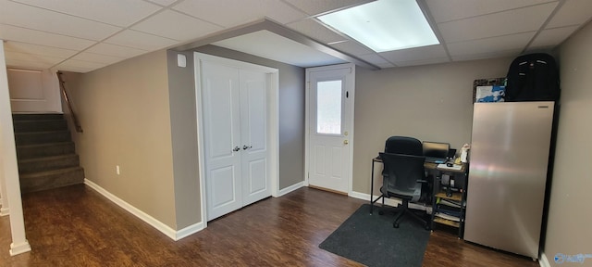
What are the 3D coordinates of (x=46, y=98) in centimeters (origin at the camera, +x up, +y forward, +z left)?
(77, 552, 552)

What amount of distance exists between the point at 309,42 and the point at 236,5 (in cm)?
86

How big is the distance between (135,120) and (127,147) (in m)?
0.53

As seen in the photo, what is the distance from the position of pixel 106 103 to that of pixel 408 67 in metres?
4.48

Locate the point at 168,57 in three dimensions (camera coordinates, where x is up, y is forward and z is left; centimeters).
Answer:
(79, 258, 132)

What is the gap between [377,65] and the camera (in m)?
3.41

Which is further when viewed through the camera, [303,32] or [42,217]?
[42,217]

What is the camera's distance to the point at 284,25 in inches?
71.9

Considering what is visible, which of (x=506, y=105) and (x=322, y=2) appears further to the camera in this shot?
(x=506, y=105)

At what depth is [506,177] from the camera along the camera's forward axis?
2469mm

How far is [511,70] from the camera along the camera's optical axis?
2.60 meters

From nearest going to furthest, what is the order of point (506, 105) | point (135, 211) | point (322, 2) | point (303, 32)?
1. point (322, 2)
2. point (303, 32)
3. point (506, 105)
4. point (135, 211)

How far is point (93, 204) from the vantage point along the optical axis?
12.5 ft

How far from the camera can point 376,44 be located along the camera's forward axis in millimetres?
2664

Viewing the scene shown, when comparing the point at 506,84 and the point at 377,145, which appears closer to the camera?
the point at 506,84

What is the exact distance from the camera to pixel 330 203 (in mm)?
3873

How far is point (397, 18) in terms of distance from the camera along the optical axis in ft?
6.40

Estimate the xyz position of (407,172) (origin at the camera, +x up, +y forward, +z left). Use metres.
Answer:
(-0.48, 3.04, -1.36)

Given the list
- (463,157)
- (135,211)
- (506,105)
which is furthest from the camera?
(135,211)

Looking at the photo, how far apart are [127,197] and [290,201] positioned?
239 centimetres

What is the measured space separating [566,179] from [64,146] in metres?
7.47

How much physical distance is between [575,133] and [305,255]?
8.06ft

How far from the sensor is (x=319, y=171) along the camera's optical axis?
452 cm
